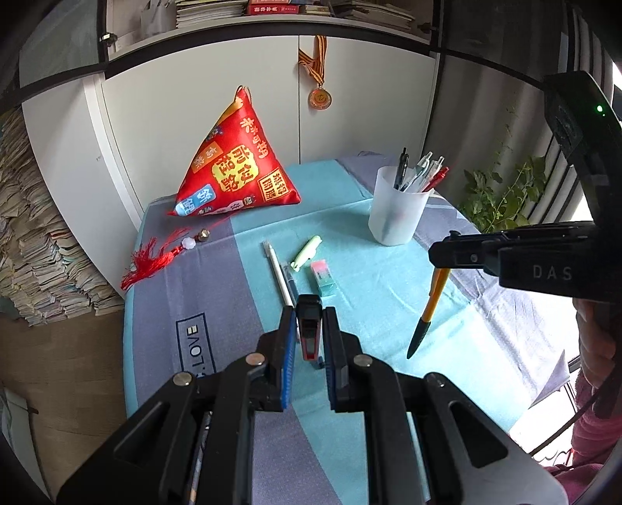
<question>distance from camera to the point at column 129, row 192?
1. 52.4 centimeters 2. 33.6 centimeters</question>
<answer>1.</answer>
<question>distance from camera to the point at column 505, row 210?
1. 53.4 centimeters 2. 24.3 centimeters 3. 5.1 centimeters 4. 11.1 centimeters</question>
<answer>1.</answer>
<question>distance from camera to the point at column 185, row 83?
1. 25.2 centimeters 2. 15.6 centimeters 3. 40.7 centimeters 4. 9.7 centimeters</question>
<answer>3.</answer>
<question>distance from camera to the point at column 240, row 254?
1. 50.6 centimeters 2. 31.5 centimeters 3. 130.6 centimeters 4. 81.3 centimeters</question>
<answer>2.</answer>
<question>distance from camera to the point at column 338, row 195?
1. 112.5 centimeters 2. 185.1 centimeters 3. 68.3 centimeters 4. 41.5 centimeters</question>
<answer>4.</answer>
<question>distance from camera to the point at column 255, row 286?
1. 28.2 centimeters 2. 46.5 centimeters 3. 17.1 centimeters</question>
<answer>1.</answer>
